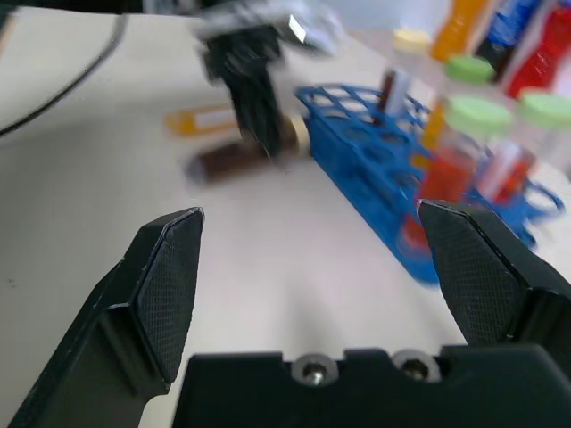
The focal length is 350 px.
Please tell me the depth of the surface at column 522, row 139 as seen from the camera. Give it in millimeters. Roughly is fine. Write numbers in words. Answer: Two hundred twenty-nine millimetres.
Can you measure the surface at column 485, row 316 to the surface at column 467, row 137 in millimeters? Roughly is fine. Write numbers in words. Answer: One hundred fifty-two millimetres.
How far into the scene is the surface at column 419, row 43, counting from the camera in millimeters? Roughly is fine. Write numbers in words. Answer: Three hundred four millimetres.
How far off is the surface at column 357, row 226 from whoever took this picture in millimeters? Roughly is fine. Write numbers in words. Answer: Two hundred ninety-one millimetres.
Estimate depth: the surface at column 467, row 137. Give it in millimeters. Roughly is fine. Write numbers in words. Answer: One hundred ninety-six millimetres.
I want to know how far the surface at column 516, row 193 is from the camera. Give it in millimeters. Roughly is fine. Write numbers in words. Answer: Two hundred fifty-nine millimetres.
